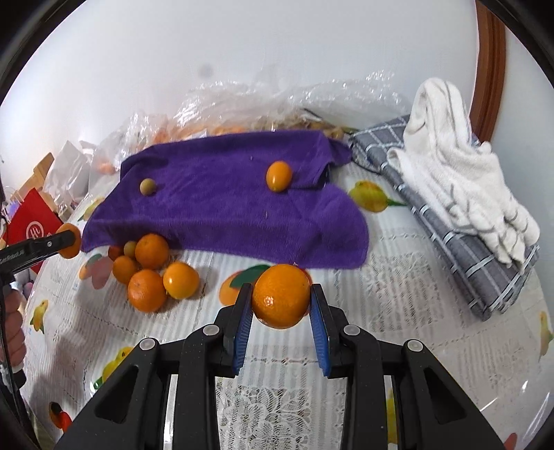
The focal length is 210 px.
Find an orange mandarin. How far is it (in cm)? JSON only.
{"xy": [281, 296], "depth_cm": 9.9}
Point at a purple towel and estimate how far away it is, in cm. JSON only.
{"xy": [225, 208], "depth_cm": 25.0}
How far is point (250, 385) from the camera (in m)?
0.128
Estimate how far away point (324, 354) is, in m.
0.069
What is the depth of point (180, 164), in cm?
33.8
